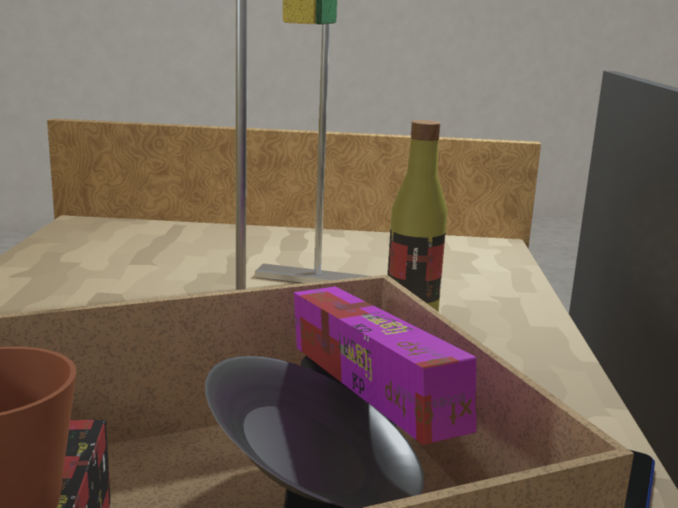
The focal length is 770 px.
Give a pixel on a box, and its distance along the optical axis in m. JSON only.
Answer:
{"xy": [390, 363], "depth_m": 0.466}

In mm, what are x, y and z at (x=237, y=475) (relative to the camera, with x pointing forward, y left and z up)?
(582, 76, -167)

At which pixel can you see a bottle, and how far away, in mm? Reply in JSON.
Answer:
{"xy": [419, 219], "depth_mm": 805}

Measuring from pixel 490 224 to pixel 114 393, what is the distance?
0.76m

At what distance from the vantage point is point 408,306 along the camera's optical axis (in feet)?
2.07

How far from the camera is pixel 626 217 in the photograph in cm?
102.6

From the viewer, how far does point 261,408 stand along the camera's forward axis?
0.51 m

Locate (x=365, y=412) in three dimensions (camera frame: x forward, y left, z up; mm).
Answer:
(546, -19, -112)

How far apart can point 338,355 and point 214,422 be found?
0.537 feet

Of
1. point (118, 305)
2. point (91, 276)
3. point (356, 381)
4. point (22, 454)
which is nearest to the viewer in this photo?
point (22, 454)

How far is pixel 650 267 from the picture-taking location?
93.1 centimetres

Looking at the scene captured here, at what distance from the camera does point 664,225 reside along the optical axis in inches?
35.17

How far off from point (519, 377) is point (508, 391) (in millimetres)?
17

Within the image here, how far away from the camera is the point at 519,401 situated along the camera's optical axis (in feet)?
1.63

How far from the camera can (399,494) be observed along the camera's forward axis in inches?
18.49

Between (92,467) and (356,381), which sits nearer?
(92,467)

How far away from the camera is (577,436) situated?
0.45 meters

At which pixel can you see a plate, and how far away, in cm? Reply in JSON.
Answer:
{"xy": [312, 433], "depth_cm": 51.4}

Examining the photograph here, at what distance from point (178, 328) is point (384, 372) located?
0.20 metres

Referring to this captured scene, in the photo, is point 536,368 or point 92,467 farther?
point 536,368
